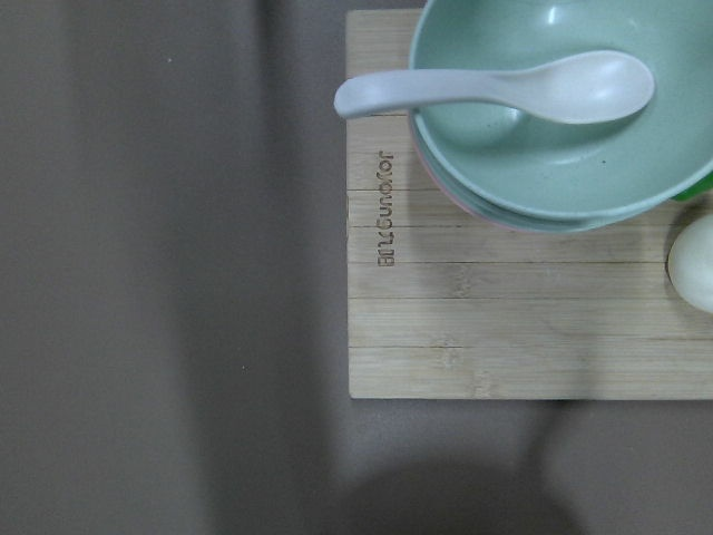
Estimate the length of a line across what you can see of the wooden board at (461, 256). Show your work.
Physical size ≈ 19.7 cm
Edges: (348, 256), (665, 256)
Apparent size = 665 - 348 = 317 px
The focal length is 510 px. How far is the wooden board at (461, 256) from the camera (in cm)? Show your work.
Depth = focal length · physical size / apparent size = 510 · 19.7 / 317 = 31.7 cm
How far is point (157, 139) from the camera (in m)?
0.337
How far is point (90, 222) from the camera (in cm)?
34.3
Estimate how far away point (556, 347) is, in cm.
32.5
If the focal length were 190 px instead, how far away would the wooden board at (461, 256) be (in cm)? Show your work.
Depth = focal length · physical size / apparent size = 190 · 19.7 / 317 = 11.8 cm
